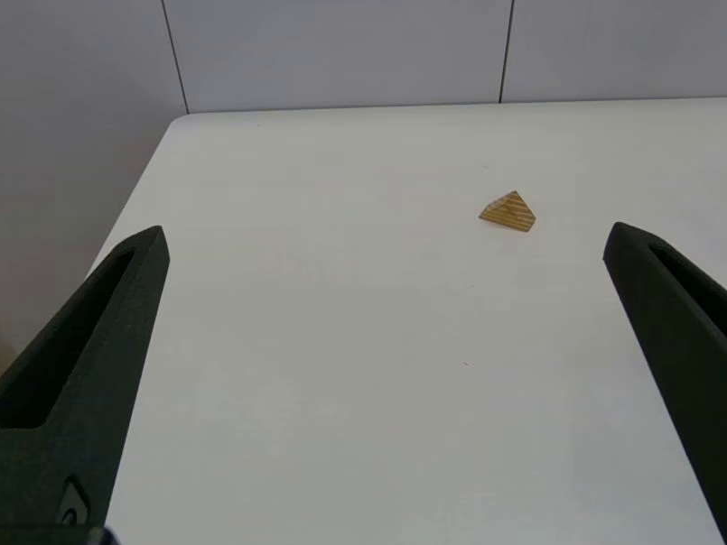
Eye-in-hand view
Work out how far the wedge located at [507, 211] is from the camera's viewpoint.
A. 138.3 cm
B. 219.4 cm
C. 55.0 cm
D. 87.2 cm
C. 55.0 cm
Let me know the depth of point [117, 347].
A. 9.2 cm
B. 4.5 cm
A. 9.2 cm
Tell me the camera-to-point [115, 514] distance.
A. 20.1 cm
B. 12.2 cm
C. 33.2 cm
C. 33.2 cm
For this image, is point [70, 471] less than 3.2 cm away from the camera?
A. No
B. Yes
A. No
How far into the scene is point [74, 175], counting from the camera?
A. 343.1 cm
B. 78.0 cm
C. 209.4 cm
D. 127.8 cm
B. 78.0 cm
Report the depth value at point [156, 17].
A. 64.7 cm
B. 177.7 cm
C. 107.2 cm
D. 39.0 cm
A. 64.7 cm
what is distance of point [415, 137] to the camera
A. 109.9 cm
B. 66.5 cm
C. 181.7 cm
B. 66.5 cm
